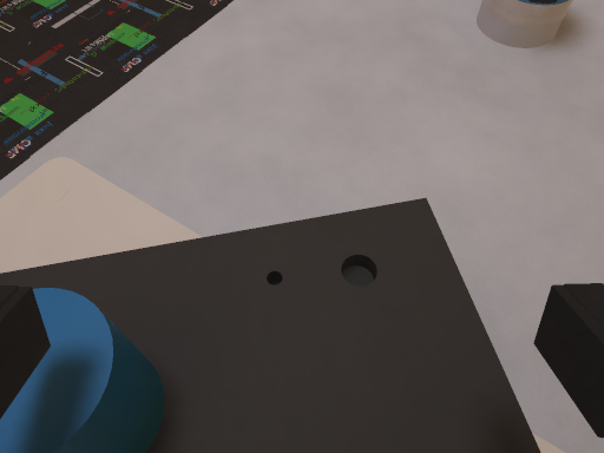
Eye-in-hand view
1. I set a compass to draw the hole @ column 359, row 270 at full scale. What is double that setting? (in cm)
1.2
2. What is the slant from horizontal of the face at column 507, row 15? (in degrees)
90
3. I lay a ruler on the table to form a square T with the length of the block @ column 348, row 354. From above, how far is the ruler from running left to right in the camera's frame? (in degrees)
79
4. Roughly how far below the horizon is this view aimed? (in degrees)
57
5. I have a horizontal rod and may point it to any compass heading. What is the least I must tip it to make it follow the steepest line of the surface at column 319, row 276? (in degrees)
0
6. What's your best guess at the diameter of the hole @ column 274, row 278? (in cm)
0.5
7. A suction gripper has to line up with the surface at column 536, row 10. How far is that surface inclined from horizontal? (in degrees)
90
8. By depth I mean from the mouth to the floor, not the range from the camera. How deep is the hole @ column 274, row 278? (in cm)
0.8
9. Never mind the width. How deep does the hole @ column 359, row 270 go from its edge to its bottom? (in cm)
0.8
